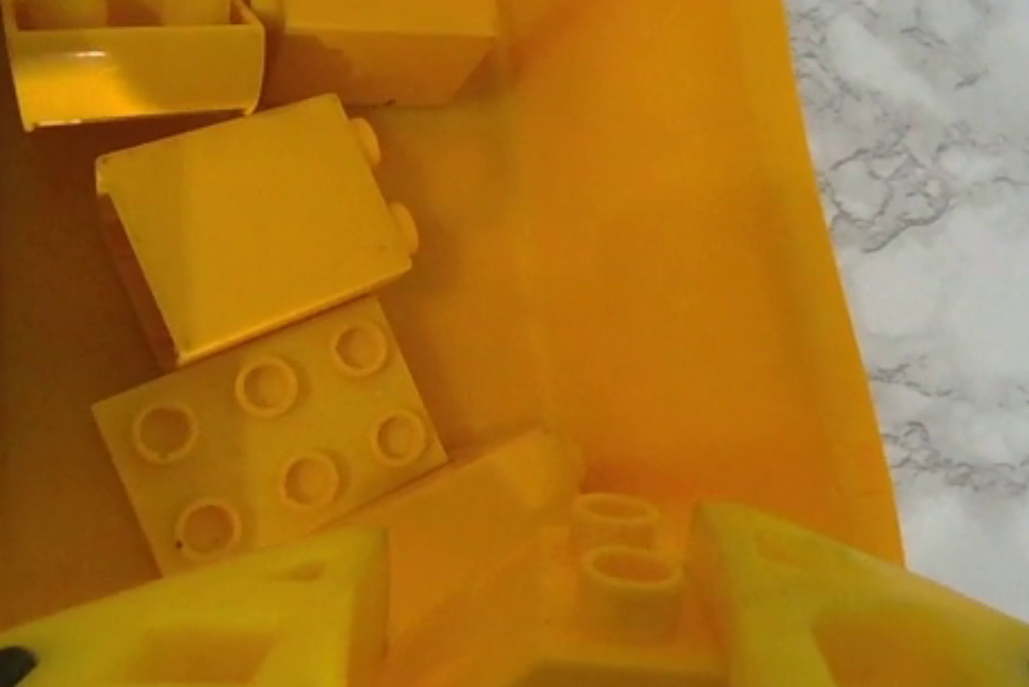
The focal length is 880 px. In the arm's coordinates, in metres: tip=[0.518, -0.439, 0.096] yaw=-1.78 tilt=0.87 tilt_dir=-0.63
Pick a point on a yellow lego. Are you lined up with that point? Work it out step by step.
Yellow lego: at (622, 652)
Where the gripper would land if lowered vertically: (527, 562)
Offset right in the image ≈ -0.001 m
Offset up in the image ≈ -0.006 m
Image right, in the arm's axes = (cos(yaw), sin(yaw)) = (cos(-1.78), sin(-1.78)) = (-0.208, -0.978)
Image up, in the arm's axes = (-sin(yaw), cos(yaw)) = (0.978, -0.208)
Move = offset right × image right + offset up × image up = -0.001 × (-0.208, -0.978) + (-0.006) × (0.978, -0.208) = (-0.006, 0.002) m
Target = tip + move = (0.518, -0.439) + (-0.006, 0.002) = (0.512, -0.437) m
Distance to move = √((-0.006)² + 0.002²) = 0.006 m
Lined up (within 0.02 m)? 0.006 < 0.02, so yes
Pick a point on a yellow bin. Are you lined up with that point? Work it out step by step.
Yellow bin: at (701, 92)
Where the gripper would land if lowered vertically: (527, 562)
Offset right in the image ≈ 0.033 m
Offset up in the image ≈ 0.068 m
Image right, in the arm's axes = (cos(yaw), sin(yaw)) = (cos(-1.78), sin(-1.78)) = (-0.208, -0.978)
Image up, in the arm's axes = (-sin(yaw), cos(yaw)) = (0.978, -0.208)
Move = offset right × image right + offset up × image up = 0.033 × (-0.208, -0.978) + 0.068 × (0.978, -0.208) = (0.060, -0.046) m
Target = tip + move = (0.518, -0.439) + (0.060, -0.046) = (0.578, -0.485) m
Distance to move = √(0.060² + (-0.046)²) = 0.076 m
Lined up (within 0.02 m)? 0.076 ≥ 0.02, so no
